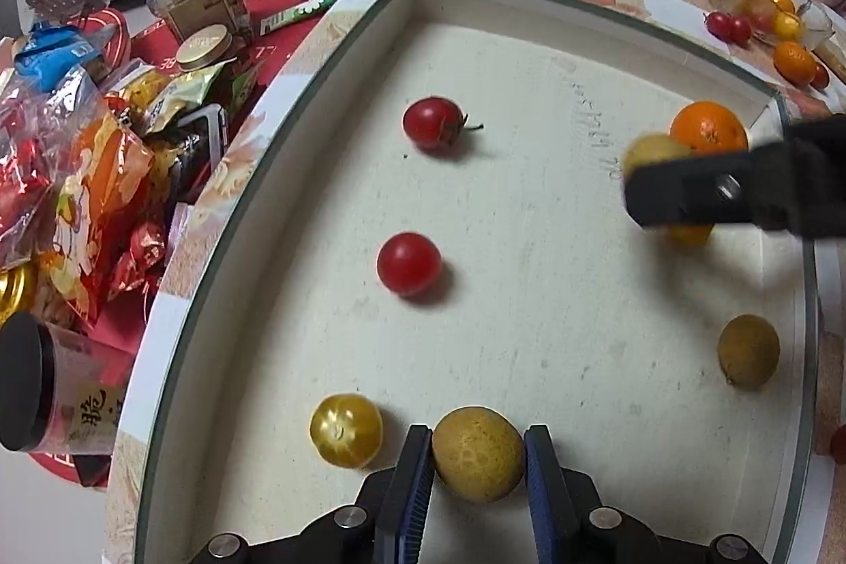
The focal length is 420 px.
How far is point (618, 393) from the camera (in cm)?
14.3
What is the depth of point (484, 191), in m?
0.158
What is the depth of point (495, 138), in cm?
16.5
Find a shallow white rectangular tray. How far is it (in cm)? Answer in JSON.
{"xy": [367, 21], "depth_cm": 14.5}
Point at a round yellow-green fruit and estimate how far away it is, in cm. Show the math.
Pixel: (478, 453)
Edges: (478, 406), (478, 503)
Size in the image = 503 - 406 = 97 px
Real size ≈ 2.7 cm
Depth = focal length * real size / size in the image = 420 * 2.7 / 97 = 11.7 cm
